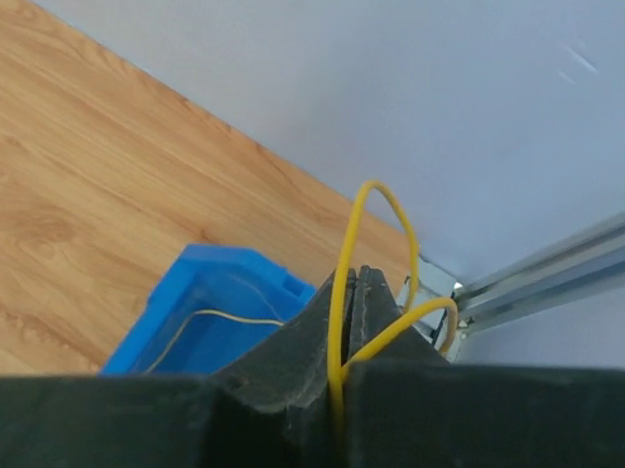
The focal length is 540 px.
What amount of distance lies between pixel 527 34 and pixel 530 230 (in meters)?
0.161

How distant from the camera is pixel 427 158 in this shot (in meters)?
0.356

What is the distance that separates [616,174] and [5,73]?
41.7cm

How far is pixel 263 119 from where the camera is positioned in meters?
0.413

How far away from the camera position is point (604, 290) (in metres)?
0.327

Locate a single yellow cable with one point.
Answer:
[337,322]

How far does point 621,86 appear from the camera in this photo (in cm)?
23.8

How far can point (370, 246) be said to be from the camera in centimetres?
44.2

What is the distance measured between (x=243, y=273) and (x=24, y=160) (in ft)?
0.646

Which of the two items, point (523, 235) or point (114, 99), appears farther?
point (114, 99)

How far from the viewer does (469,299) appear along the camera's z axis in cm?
45.2

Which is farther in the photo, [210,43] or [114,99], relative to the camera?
[114,99]

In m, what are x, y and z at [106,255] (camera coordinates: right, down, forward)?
(-0.139, 0.014, 0.389)

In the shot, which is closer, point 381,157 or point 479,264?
point 381,157

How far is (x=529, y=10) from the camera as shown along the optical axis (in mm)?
232

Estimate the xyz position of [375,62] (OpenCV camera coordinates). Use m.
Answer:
(0.037, -0.099, 0.307)

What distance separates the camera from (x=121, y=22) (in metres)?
0.397

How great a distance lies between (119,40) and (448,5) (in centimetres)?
27.2
